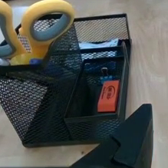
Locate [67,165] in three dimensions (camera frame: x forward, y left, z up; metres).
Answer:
(0.251, 0.014, -0.077)

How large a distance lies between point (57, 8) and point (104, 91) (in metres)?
0.14

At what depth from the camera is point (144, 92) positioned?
0.30 meters

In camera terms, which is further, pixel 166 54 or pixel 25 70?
pixel 166 54

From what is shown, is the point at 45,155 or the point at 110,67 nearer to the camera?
the point at 45,155

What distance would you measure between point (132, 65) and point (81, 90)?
94 mm

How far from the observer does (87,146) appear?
0.26 metres

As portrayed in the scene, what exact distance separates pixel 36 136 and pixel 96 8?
15.08 inches

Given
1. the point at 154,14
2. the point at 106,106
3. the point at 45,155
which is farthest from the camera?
the point at 154,14

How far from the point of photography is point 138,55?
37.3 centimetres

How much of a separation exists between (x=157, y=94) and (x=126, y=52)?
0.245 feet

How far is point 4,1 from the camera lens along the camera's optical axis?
2.452 feet

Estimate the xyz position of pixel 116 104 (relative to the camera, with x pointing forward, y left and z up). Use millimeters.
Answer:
(295, -38, -24)

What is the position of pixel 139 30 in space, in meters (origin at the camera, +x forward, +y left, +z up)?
(0.438, -0.100, 0.097)

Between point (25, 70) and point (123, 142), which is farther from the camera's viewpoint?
point (25, 70)

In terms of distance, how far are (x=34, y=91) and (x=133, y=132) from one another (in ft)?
0.55

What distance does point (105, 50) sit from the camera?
336 mm

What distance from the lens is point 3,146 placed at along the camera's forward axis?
294 mm

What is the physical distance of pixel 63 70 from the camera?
10.40 inches

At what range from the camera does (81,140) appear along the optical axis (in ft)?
0.86

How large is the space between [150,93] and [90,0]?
39.9 centimetres

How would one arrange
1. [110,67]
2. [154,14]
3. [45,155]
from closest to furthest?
1. [45,155]
2. [110,67]
3. [154,14]

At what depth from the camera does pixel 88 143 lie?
264 millimetres
